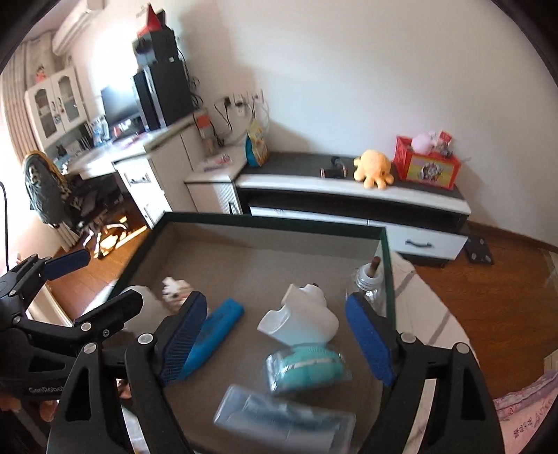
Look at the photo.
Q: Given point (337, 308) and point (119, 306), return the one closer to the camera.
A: point (119, 306)
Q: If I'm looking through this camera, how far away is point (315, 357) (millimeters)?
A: 136 millimeters
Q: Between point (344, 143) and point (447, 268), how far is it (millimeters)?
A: 956 millimeters
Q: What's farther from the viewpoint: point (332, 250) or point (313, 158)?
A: point (313, 158)
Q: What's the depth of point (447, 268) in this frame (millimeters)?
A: 969 millimeters
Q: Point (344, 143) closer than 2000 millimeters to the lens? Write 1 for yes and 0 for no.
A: 1
